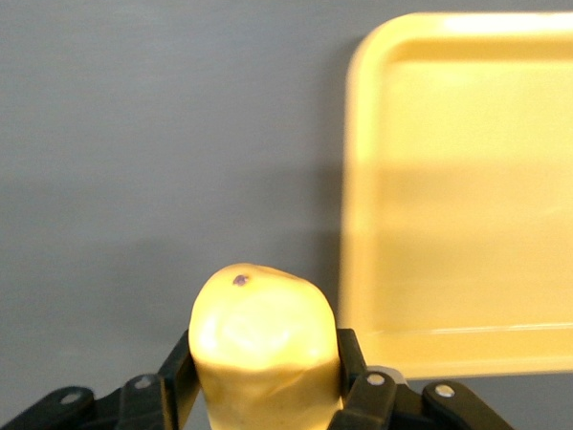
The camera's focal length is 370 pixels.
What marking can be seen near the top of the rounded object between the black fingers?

A small dark spot

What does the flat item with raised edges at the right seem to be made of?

Smooth, glossy plastic

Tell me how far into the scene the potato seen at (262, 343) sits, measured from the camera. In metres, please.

0.125

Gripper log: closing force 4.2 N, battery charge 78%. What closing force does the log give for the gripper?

The log gives a closing force of 4.2 N.

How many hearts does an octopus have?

An octopus has three hearts.

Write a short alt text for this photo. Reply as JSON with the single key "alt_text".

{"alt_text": "A rounded yellow object between black gripper fingers, beside a yellow tray on a grey surface"}

